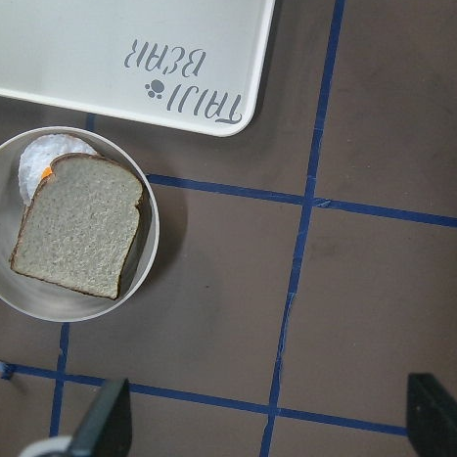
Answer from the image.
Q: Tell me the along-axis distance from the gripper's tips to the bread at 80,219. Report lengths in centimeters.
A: roughly 30.4 centimeters
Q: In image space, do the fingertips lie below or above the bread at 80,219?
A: below
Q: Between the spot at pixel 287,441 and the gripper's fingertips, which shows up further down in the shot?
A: the spot at pixel 287,441
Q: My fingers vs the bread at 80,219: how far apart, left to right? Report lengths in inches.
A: left by 6.6 inches
